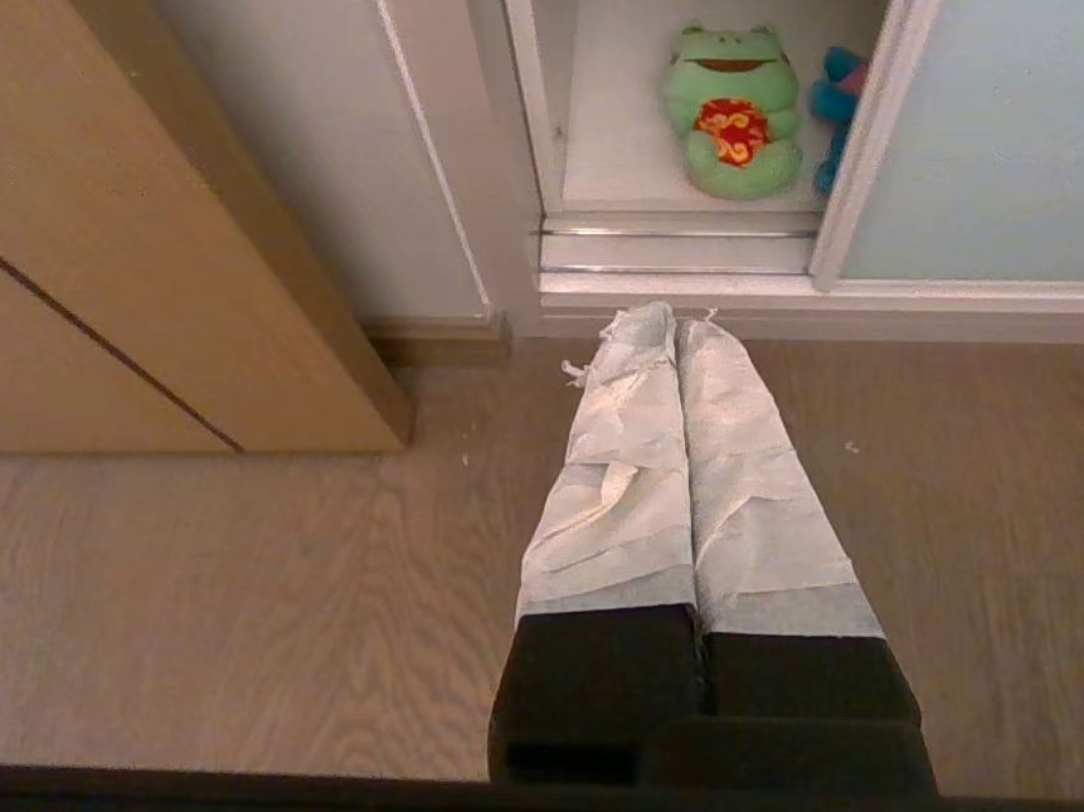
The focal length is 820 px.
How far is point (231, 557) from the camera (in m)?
0.753
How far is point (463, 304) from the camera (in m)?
0.749
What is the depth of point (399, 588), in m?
0.732
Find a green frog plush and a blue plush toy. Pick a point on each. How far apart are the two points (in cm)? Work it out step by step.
Green frog plush: at (732, 77), depth ≈ 75.1 cm
Blue plush toy: at (832, 98), depth ≈ 77.2 cm
Difference in the image plane ≈ 10.0 cm
Depth difference = 77.2 − 75.1 = 2.1 cm
Straight-line distance = √(difference in the image plane² + depth difference²) = √(10.0² + 2.1²) = 10.2 cm
